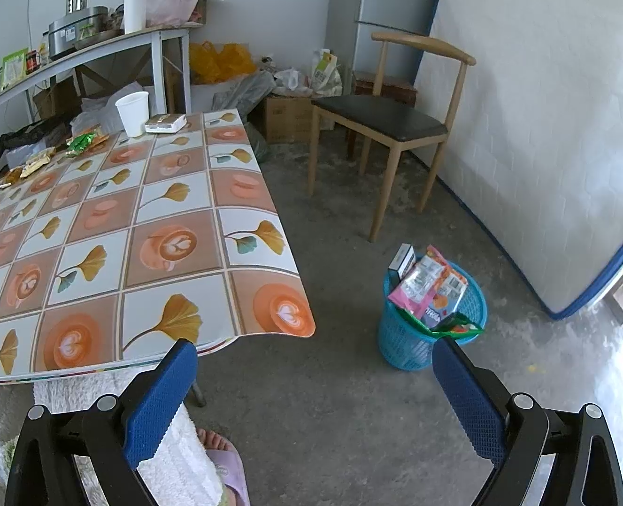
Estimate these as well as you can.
<question>Give me the range from the camera to the point at (x=401, y=487).</question>
<answer>46.2 cm.</answer>
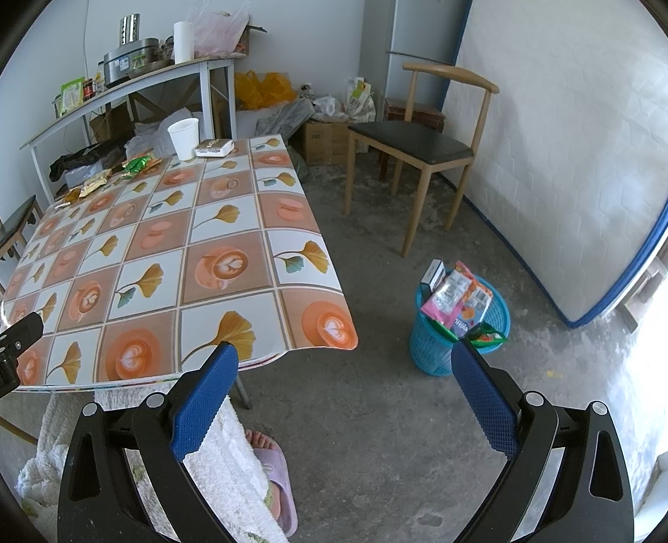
<question>Give me the range from the camera to the point at (x=417, y=92).</question>
<answer>147.8 cm.</answer>
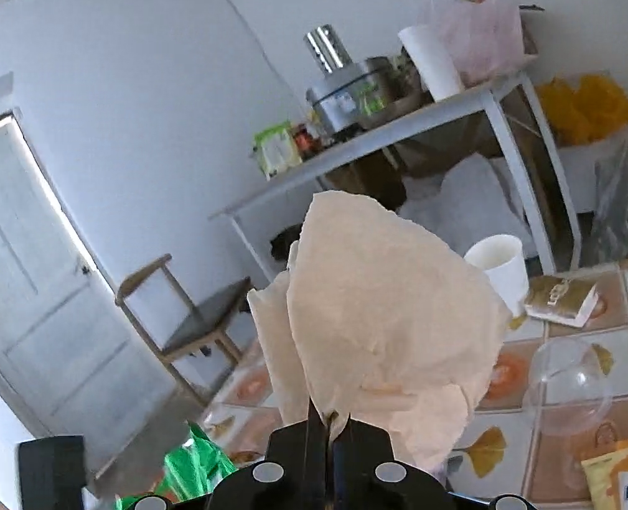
<question>Give me the range from the camera to the point at (x=262, y=79).</question>
<answer>240.4 cm.</answer>
